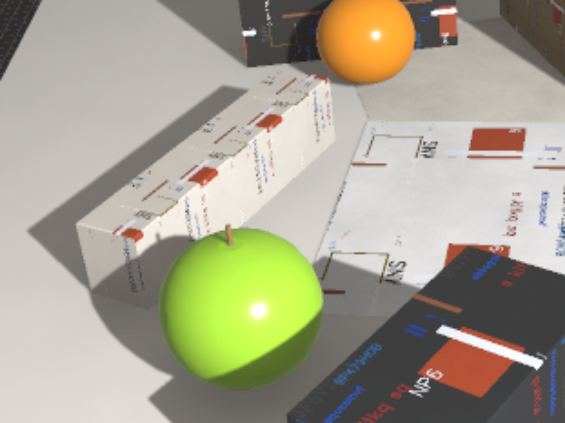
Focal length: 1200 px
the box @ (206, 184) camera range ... 25.5 inches
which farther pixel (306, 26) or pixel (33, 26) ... pixel (33, 26)
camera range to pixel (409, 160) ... 28.7 inches
